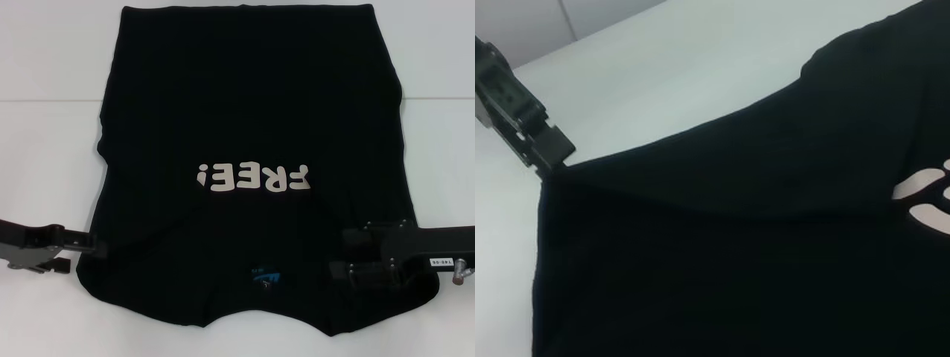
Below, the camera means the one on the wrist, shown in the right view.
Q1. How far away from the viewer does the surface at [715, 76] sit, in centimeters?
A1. Close to 59.0cm.

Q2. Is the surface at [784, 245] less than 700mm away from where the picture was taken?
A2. Yes

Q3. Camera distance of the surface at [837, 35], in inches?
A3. I'd estimate 23.3in.

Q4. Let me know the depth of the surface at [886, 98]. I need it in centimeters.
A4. 47.9cm or so.

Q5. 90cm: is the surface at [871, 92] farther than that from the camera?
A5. No

